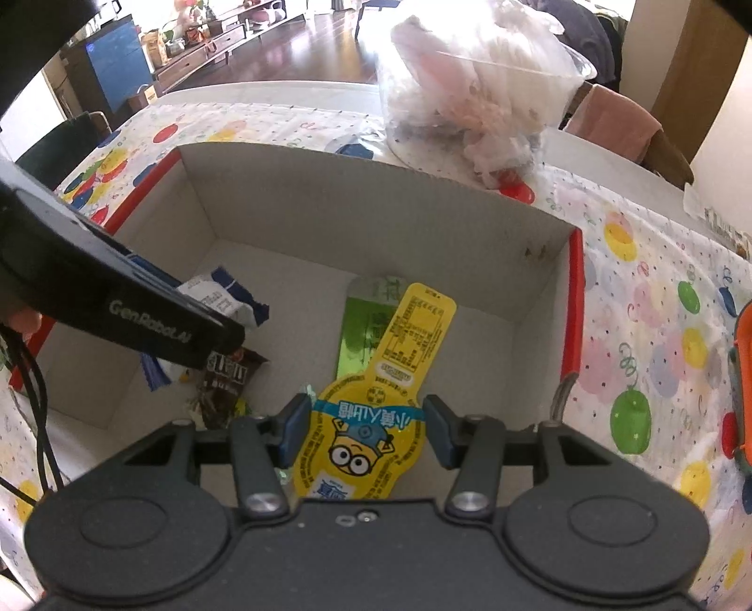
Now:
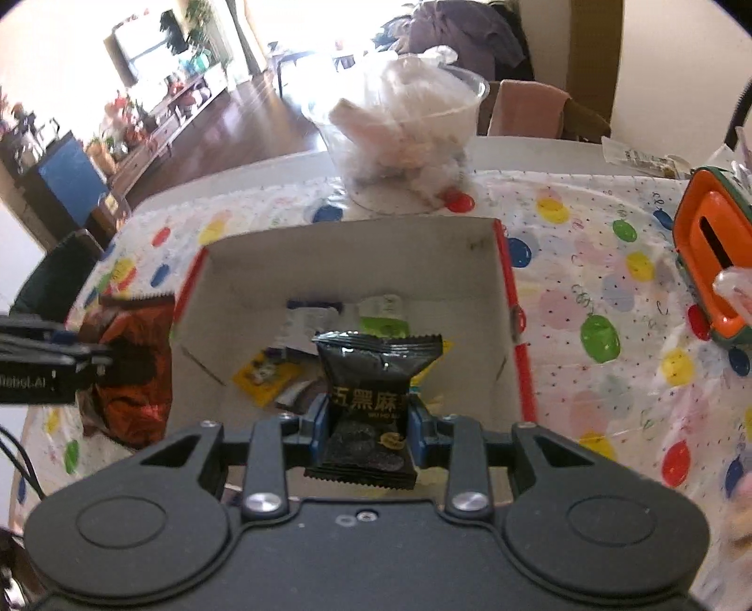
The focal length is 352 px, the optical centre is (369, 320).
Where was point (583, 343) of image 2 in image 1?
[611, 422]
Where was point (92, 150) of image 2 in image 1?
[148, 38]
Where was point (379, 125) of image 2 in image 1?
[451, 57]
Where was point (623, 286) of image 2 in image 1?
[672, 364]
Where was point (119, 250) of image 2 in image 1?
[119, 138]
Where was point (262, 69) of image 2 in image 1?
[345, 7]
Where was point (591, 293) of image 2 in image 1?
[639, 360]
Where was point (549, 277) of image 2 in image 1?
[596, 321]
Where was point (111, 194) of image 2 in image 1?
[153, 86]
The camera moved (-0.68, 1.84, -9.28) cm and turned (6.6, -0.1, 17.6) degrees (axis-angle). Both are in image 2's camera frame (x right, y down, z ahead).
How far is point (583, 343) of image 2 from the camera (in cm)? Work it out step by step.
Same point in image 1: (611, 422)
Lens distortion: too large to triangulate
Depth by eye ≈ 29.7 cm
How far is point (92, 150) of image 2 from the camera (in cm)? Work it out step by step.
Same point in image 1: (148, 38)
Lens distortion: too large to triangulate
Depth by eye ≈ 173.4 cm
